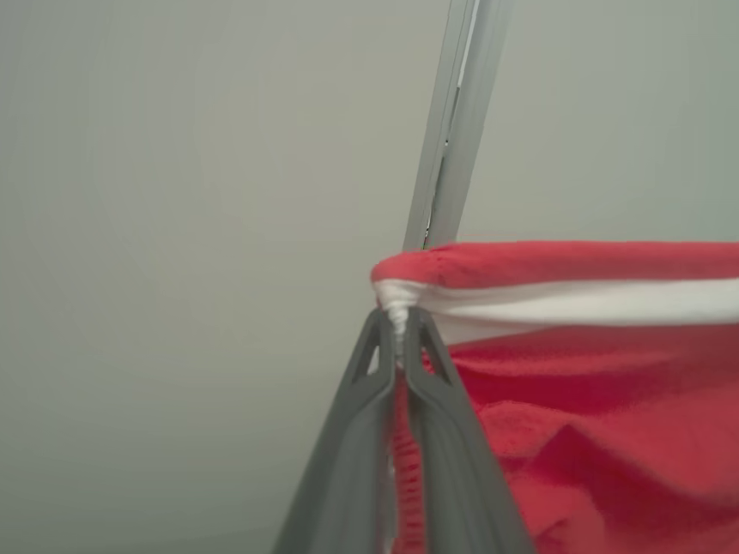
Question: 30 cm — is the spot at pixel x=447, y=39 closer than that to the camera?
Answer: No.

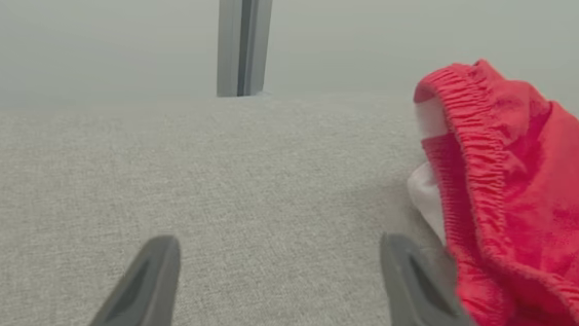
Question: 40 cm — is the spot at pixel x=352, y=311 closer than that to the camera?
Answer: Yes.

